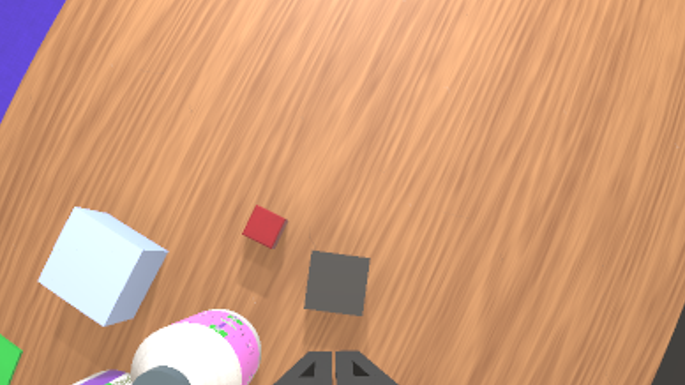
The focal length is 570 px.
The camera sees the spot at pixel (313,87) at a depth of seventeen inches.
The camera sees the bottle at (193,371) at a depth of eleven inches.
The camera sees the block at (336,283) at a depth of fifteen inches.
